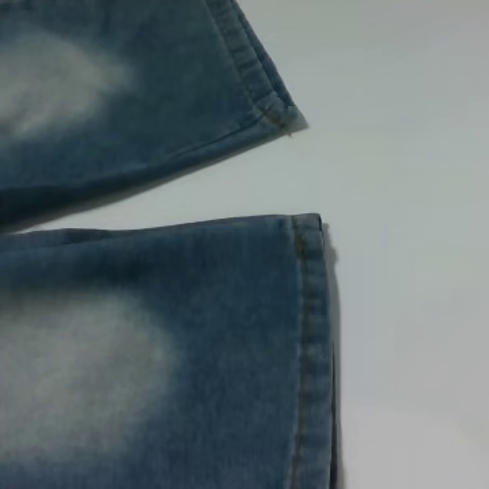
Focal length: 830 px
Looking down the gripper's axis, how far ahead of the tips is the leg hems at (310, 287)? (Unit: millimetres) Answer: ~296 mm.
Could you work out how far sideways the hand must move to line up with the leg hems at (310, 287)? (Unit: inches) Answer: 0.9 in right.
